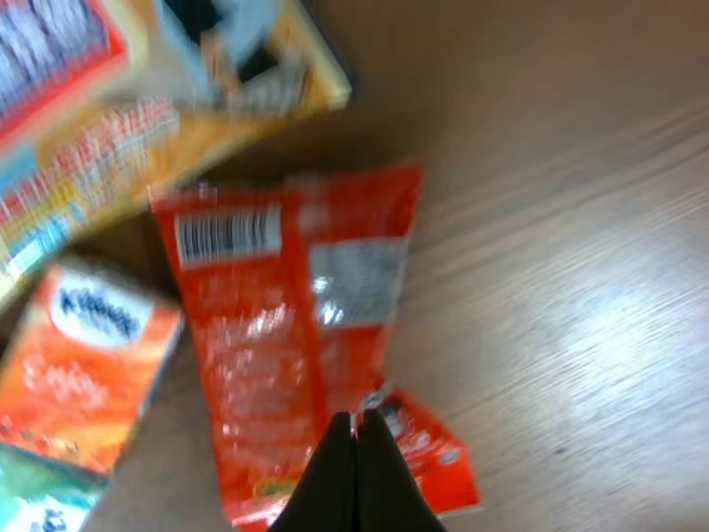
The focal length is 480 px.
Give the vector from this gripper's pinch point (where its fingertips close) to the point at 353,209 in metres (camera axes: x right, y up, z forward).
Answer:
(-0.001, 0.056, 0.089)

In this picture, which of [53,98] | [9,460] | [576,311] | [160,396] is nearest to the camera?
[53,98]

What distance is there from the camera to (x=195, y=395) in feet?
0.731

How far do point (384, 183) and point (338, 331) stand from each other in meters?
0.061

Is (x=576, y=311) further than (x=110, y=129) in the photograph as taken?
Yes

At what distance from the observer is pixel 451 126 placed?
0.223 m

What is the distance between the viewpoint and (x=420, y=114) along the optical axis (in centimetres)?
22.0

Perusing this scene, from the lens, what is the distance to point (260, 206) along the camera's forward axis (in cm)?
18.3

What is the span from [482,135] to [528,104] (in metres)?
0.027

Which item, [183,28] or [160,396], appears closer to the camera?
[183,28]

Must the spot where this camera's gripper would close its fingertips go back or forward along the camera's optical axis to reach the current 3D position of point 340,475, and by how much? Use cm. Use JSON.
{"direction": "back", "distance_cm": 2.7}

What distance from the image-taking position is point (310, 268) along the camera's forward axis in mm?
180

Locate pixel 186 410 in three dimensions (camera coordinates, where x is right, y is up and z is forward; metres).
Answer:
(-0.078, -0.067, 0.223)

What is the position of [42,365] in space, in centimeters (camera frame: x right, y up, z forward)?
(-12.0, -3.8, 18.4)

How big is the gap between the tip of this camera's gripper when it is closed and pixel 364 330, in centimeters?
9.0

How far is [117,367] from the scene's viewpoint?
0.626ft

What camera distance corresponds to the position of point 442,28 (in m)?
0.216

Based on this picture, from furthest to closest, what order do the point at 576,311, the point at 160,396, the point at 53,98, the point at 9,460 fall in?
the point at 576,311, the point at 160,396, the point at 9,460, the point at 53,98

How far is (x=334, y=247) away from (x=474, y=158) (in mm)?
92

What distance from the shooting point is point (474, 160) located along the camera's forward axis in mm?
227

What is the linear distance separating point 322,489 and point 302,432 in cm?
13.4

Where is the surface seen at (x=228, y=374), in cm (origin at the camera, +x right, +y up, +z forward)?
(-5.0, -4.3, 19.2)

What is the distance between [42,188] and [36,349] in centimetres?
6.1

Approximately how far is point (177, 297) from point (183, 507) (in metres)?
0.103

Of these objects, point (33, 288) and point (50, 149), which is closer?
point (50, 149)

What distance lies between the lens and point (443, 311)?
0.236m

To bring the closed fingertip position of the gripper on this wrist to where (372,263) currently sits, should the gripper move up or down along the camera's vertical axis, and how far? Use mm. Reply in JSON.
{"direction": "up", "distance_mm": 35}
